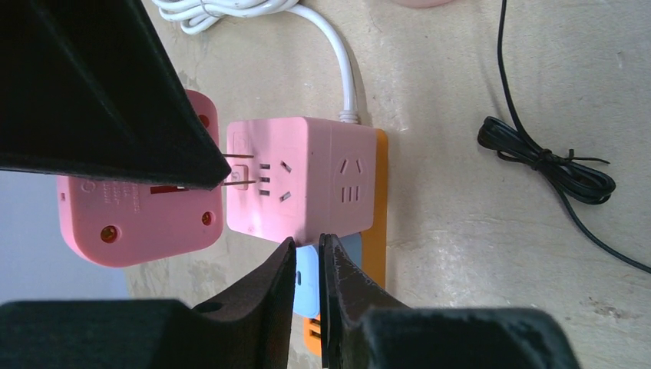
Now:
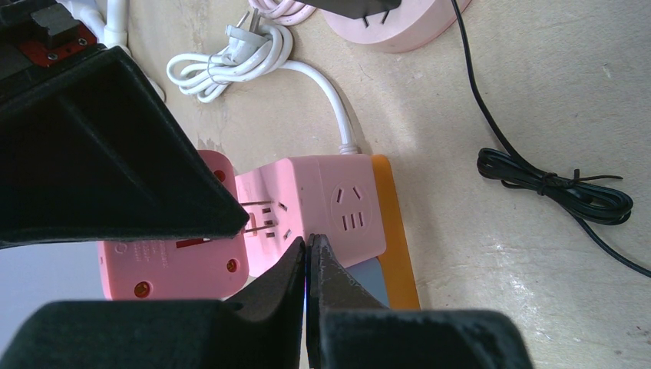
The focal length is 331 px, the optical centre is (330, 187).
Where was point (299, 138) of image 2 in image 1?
[288, 84]
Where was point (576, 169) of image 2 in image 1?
[571, 149]
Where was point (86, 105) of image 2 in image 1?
moved
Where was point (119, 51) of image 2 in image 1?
moved
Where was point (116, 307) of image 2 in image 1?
on the gripper
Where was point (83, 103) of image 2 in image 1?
moved
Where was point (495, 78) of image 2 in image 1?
[510, 50]
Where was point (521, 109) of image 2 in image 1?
[529, 85]
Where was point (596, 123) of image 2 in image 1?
[597, 108]
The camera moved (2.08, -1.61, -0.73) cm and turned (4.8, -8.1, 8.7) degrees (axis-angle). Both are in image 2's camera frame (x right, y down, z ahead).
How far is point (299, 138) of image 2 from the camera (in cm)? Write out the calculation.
In image 1: (288, 84)
Lens distortion: small
Without the rotation = (288, 84) rotated by (-4.8, 8.1, -8.7) degrees = (323, 118)
Disparity in x = 323 - 299 = 24 px
Pixels from centre = 323 - 330 = -7 px
Depth = (focal length * move right - pixels from centre * move ahead) / disparity = (331 * 2.08 - (-7) * (-0.73)) / 24 = (688.48 - 5.11) / 24 = 683.37 / 24 = 28.5 cm
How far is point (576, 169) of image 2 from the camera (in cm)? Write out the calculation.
In image 1: (571, 149)
Lens distortion: small
Without the rotation = (571, 149) rotated by (-4.8, 8.1, -8.7) degrees = (640, 130)
Disparity in x = 640 - 576 = 64 px
Pixels from centre = 640 - 330 = 310 px
Depth = (focal length * move right - pixels from centre * move ahead) / disparity = (331 * 2.08 - 310 * (-0.73)) / 64 = (688.48 - (-226.3)) / 64 = 914.78 / 64 = 14.3 cm
